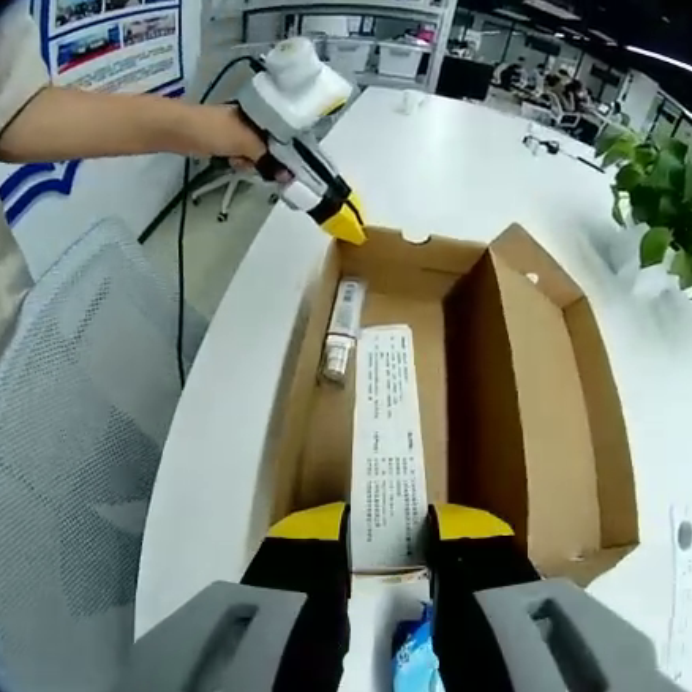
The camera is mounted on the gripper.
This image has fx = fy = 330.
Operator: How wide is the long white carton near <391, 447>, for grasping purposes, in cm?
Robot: 2.6 cm.
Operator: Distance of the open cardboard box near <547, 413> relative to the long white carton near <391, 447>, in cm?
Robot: 17.9 cm.
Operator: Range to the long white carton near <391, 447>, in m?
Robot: 0.123 m.
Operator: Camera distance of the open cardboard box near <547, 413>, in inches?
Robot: 9.8 in.
